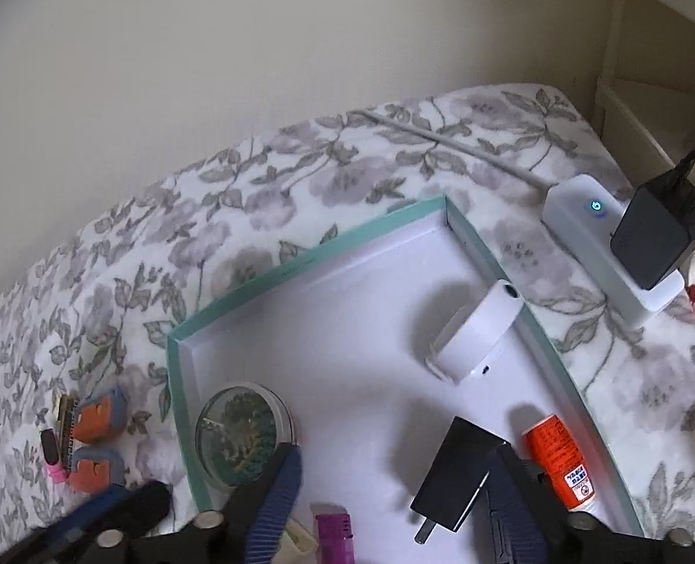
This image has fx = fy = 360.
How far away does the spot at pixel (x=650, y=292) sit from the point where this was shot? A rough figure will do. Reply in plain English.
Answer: From where the picture was taken, the spot at pixel (x=650, y=292) is about 17 cm away.
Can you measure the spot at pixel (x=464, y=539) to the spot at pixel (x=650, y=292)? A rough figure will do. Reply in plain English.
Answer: The 3D distance between the spot at pixel (x=464, y=539) and the spot at pixel (x=650, y=292) comes to 19 cm.
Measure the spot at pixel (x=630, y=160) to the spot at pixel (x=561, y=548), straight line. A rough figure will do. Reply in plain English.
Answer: The straight-line distance between the spot at pixel (x=630, y=160) and the spot at pixel (x=561, y=548) is 44 cm.
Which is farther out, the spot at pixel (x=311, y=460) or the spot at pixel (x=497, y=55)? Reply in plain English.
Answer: Of the spot at pixel (x=311, y=460) and the spot at pixel (x=497, y=55), the one with the larger depth is the spot at pixel (x=497, y=55).
